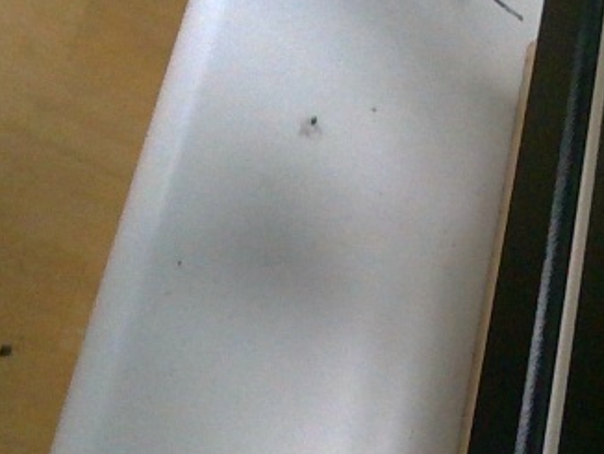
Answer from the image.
<question>camera to point (390, 340) distance pls
Tell me briefly.</question>
<answer>Its depth is about 0.305m.</answer>
<question>I'd like the distance from the camera to point (230, 189). Tell me briefly.</question>
<answer>The camera is 0.287m from point (230, 189).</answer>
<question>Quick one: depth of point (204, 125)? Tell me briefly.</question>
<answer>Maybe 0.287m.</answer>
<question>Point (193, 88) or point (93, 373), farther from camera? Tell me briefly.</question>
<answer>Point (193, 88) sits farther back.</answer>
<question>Say the depth of point (221, 406). Tell me briefly.</question>
<answer>0.264m, roughly.</answer>
